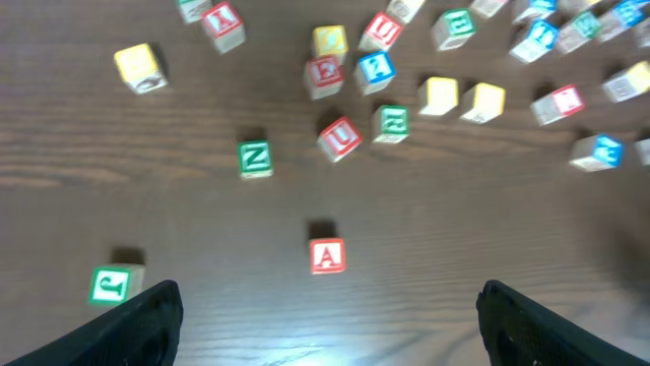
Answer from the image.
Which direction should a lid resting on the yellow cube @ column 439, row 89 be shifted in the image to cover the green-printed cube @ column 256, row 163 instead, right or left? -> Left.
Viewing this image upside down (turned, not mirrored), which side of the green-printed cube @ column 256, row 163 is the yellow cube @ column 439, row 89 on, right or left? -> Left.
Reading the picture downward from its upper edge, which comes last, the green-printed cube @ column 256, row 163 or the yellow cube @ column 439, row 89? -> The green-printed cube.
